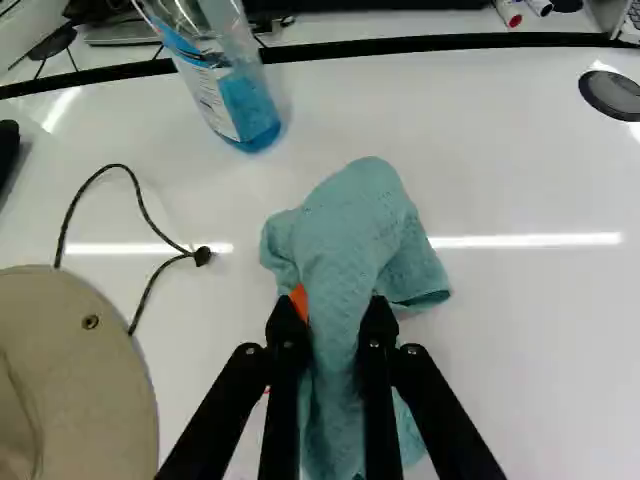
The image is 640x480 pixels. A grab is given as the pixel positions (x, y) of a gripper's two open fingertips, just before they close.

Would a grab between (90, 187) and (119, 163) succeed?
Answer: No

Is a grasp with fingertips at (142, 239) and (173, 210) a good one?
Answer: Yes

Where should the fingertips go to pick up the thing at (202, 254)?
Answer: [[137, 218], [161, 198]]

